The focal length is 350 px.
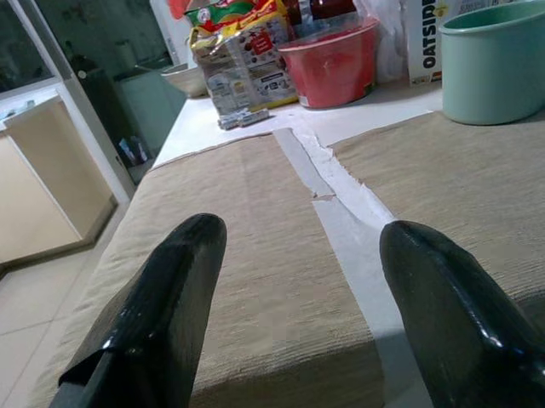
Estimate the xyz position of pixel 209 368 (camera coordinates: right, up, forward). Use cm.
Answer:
(-3.1, -7.5, 15.4)

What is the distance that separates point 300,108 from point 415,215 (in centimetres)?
30.1

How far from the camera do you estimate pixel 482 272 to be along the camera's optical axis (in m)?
0.070

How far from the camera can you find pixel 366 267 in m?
0.185

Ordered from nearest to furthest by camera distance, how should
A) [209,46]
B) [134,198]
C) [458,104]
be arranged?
[458,104]
[134,198]
[209,46]

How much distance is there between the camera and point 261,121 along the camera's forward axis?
0.466m

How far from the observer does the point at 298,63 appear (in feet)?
1.351

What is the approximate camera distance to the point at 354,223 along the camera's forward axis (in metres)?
0.222

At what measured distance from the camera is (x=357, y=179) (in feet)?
0.877

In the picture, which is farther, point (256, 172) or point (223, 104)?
point (223, 104)

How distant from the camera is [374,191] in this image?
0.810ft

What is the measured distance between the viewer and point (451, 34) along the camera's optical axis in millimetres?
263

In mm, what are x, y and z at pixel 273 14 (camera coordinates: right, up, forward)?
(-4, 248, 444)

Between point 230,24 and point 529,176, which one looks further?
point 230,24

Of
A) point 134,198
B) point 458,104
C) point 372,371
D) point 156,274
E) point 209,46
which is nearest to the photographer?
point 156,274

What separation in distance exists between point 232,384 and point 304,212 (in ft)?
0.424

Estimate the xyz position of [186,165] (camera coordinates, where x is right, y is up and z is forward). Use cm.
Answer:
(-10.3, 4.4, 39.1)

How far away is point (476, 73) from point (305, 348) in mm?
246

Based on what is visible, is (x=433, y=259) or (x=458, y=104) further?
(x=458, y=104)

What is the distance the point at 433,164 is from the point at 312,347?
0.172 metres

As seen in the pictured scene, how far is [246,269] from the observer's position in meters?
0.208

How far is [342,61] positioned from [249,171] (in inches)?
7.11

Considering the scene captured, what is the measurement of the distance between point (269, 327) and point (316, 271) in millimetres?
43
